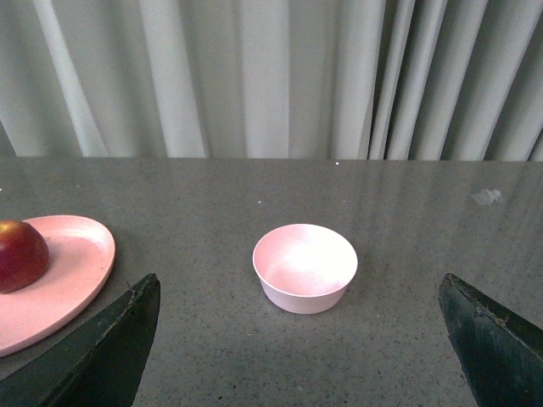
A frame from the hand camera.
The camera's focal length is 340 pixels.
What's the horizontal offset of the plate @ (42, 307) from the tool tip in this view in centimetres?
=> Left: 27.3 centimeters
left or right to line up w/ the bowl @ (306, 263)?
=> Right
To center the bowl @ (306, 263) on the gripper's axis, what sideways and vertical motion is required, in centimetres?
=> Right: 3.8 centimeters / down: 22.3 centimeters
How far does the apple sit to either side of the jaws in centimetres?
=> Left: 30.2 centimeters
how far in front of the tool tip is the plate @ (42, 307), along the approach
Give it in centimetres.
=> 20.0 centimeters
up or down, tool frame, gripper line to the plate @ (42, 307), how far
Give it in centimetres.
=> Down: 22.4 centimeters
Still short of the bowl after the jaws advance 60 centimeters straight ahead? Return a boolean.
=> False
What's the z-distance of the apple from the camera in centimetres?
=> 39.5 centimeters
